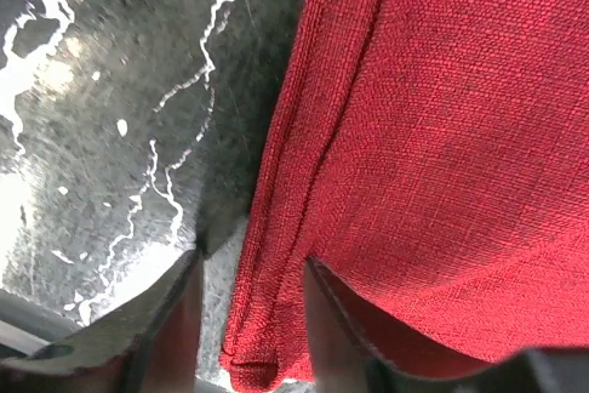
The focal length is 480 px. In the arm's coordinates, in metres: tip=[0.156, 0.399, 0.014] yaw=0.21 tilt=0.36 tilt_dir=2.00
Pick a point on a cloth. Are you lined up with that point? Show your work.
Cloth: at (450, 157)
Where the gripper would land: (248, 269)
Gap right in the picture ~ 0.054 m
Gap up in the picture ~ 0.040 m
Picture right, in the arm's axes = (cos(yaw), sin(yaw)) = (cos(0.21), sin(0.21)) = (0.978, 0.208)
Picture up, in the arm's axes = (-sin(yaw), cos(yaw)) = (-0.208, 0.978)
Move = gap right * picture right + gap up * picture up = 0.054 * (0.978, 0.208) + 0.040 * (-0.208, 0.978) = (0.044, 0.050) m
Goal = tip + move = (0.156, 0.399) + (0.044, 0.050) = (0.200, 0.449) m
Distance to move = sqrt(0.044**2 + 0.050**2) = 0.067 m
Lined up (within 0.02 m)? 0.067 >= 0.02, so no
